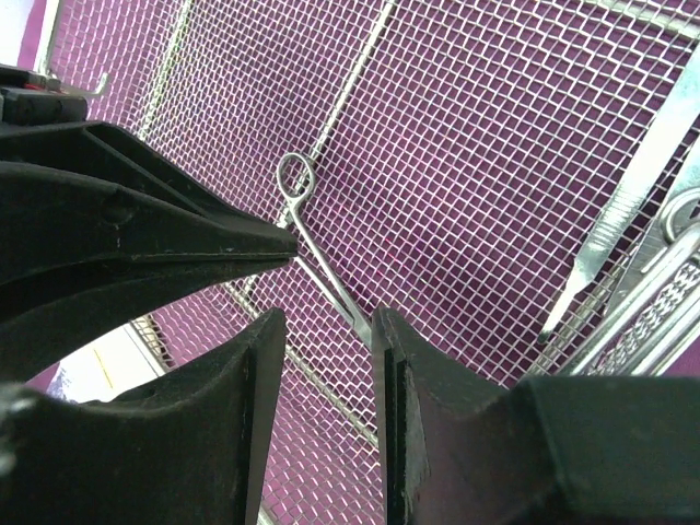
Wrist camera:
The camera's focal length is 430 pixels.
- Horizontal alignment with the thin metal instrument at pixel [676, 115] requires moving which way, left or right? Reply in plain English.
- Looks like right.
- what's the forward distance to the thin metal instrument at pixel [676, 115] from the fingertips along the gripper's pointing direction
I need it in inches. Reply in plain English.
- 1.8 in.
